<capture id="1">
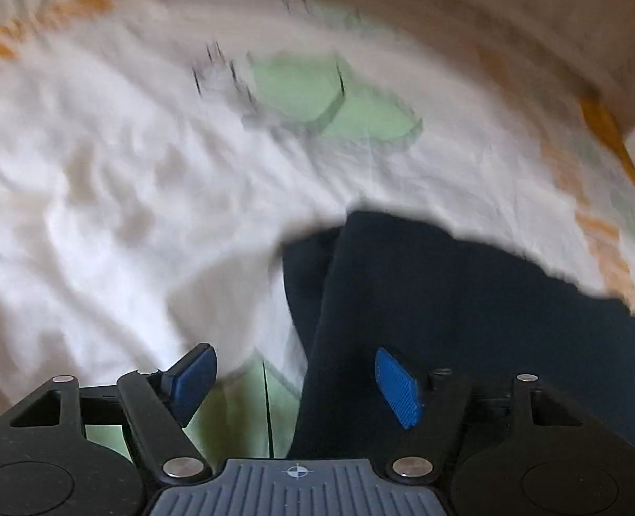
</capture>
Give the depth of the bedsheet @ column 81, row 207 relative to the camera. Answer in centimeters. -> Roughly 19 centimetres.
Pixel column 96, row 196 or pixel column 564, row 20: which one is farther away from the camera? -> Pixel column 564, row 20.
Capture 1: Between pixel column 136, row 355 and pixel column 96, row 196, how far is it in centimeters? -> Roughly 11 centimetres.
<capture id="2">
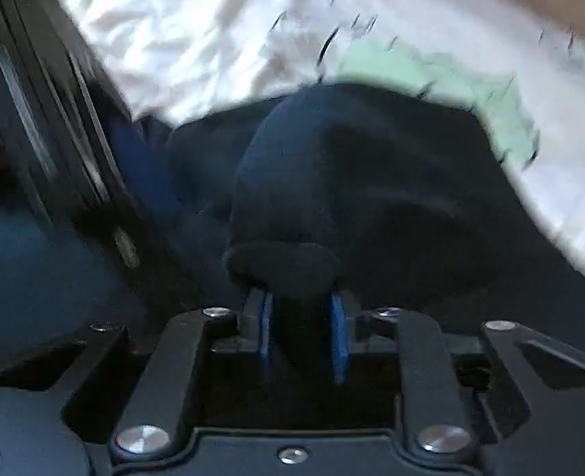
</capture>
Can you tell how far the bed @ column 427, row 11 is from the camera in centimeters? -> Roughly 62 centimetres.
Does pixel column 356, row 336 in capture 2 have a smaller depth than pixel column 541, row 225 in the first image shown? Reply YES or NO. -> YES.
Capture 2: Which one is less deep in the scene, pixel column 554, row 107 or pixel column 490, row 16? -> Pixel column 554, row 107.
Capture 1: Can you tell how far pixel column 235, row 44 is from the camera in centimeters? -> Roughly 44 centimetres.
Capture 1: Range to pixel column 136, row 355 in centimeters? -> Roughly 15 centimetres.
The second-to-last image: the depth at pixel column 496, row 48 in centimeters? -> Roughly 96 centimetres.
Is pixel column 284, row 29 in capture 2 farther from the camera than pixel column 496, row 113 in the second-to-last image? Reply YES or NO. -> NO.
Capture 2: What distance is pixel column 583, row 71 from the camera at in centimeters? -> Roughly 58 centimetres.
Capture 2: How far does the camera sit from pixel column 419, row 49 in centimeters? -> Roughly 51 centimetres.
